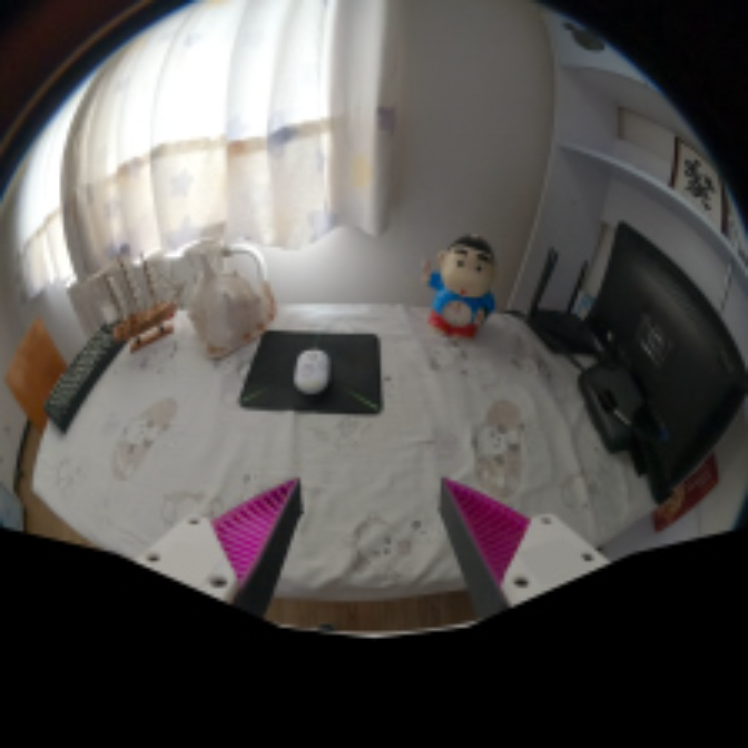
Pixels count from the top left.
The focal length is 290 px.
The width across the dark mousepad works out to 24.4 cm.
